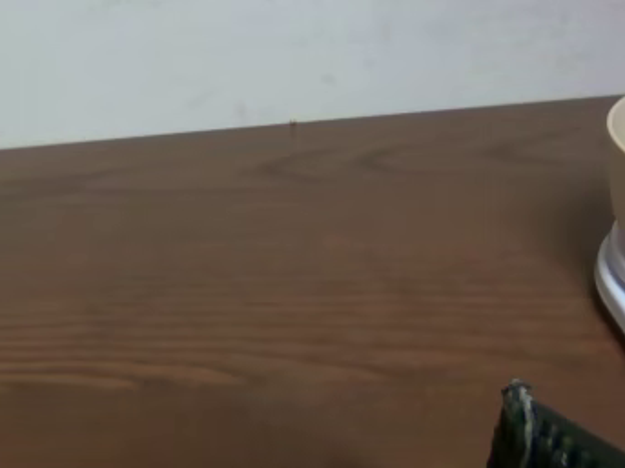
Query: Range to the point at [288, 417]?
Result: Somewhere near 29.6 centimetres.
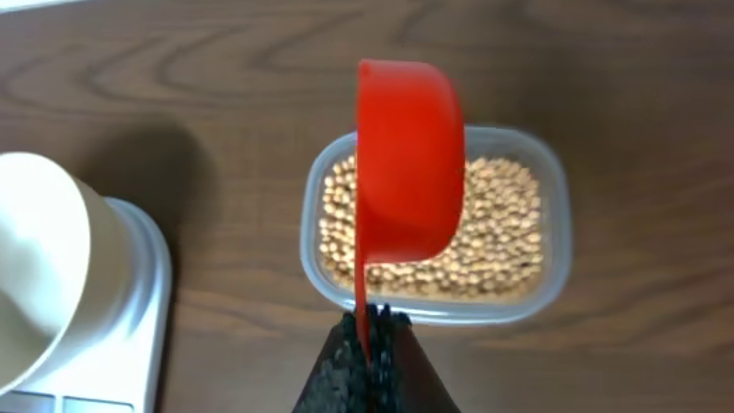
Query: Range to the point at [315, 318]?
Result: Somewhere near 34.9 centimetres.
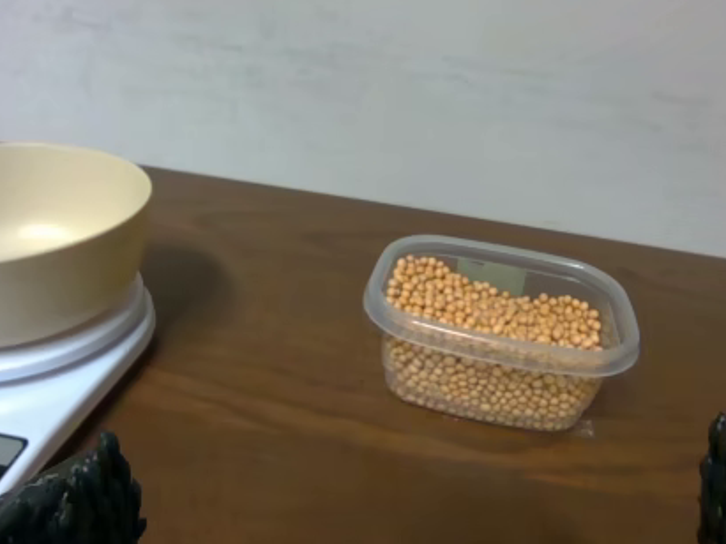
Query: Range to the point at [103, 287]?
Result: Somewhere near 31.9 centimetres.
